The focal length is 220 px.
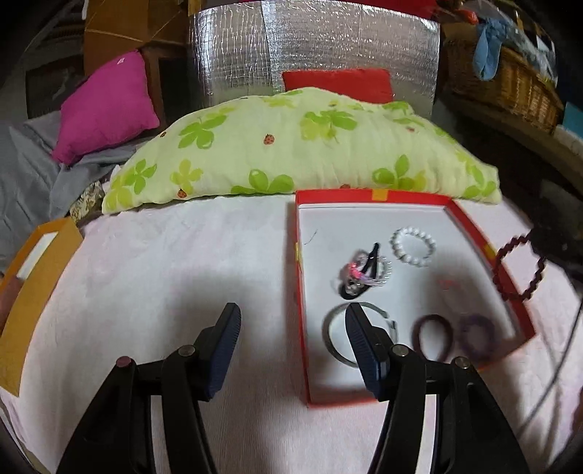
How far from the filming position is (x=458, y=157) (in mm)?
326

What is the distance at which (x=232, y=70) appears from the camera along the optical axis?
66.1 cm

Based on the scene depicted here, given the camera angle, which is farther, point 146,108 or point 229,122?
point 146,108

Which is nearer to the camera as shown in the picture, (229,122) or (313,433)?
(313,433)

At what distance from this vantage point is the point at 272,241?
278 mm

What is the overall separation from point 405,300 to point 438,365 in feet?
0.460

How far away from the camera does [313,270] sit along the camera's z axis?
23.4 cm

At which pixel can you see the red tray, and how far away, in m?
(470,222), 0.258 m

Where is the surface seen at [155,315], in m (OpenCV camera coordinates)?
(-0.143, 0.069, 0.196)

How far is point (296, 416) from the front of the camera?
13.5 centimetres

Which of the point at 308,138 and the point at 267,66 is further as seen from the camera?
the point at 267,66

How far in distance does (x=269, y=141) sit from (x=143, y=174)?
0.251 metres

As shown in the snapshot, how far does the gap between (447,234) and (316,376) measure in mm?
271

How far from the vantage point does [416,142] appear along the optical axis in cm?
31.8

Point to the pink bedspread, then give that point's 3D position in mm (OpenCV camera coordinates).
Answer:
(182, 263), at (-133, 16, 252)

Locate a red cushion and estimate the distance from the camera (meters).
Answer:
(337,82), 0.635 meters

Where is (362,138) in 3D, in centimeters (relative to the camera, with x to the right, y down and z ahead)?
(11.6, -18.3, 32.2)

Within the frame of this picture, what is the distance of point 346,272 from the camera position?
22.9 cm

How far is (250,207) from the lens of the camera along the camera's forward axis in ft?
1.109

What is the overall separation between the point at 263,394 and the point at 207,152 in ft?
1.141
